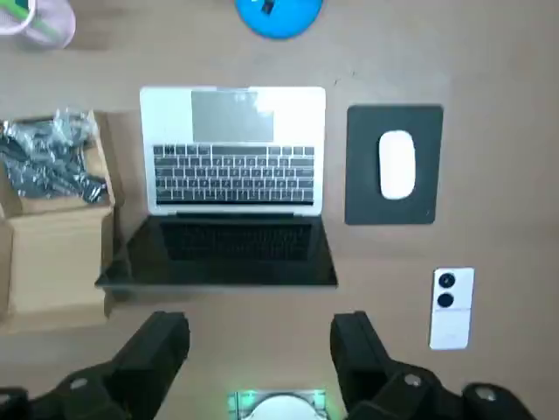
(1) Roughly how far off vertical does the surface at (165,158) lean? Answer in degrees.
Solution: 89
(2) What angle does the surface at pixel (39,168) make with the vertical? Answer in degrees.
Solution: 75
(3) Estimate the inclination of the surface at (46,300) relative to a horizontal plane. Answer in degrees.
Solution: 20
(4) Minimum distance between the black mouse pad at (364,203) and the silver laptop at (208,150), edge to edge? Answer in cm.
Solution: 3.8
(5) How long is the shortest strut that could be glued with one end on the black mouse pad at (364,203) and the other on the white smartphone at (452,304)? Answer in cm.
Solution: 9.1
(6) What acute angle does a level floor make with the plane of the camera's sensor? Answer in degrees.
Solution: 12
